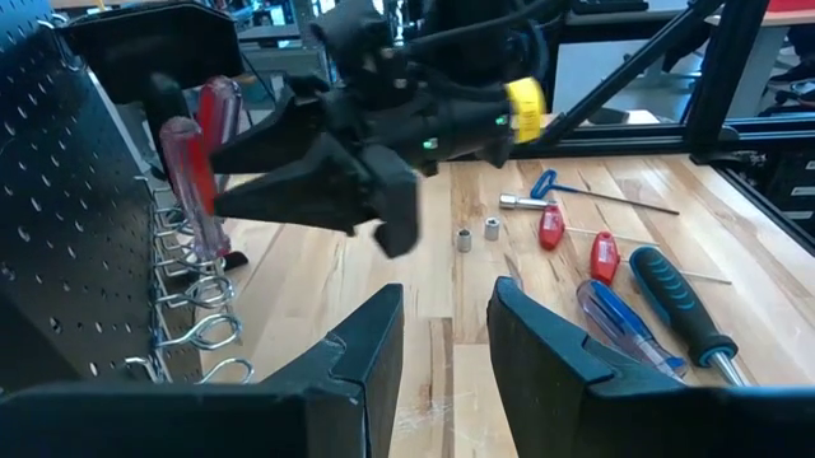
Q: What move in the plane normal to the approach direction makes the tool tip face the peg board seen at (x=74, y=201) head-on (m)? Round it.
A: left 0.18 m, up 0.00 m
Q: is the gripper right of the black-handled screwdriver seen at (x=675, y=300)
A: no
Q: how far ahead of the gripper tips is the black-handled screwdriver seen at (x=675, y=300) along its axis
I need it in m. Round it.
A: 0.20 m
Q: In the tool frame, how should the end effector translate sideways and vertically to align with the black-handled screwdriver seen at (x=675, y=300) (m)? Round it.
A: right 0.21 m, down 0.11 m
